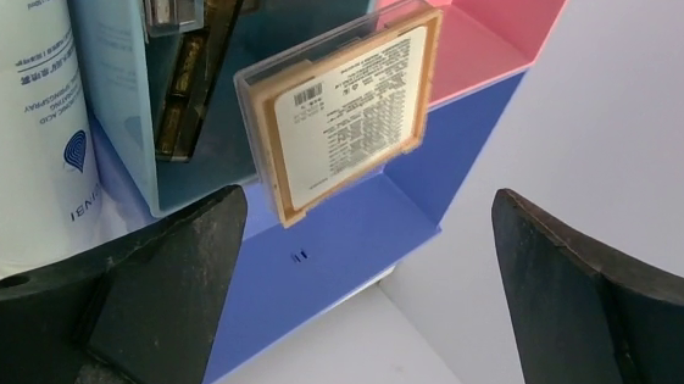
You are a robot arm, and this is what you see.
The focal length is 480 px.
**Question:** Looking at the image, how far left or right of the fingertips is the bottle located at (42, 187)?
(A) left: 103 mm (B) right: 103 mm
**Answer:** (A)

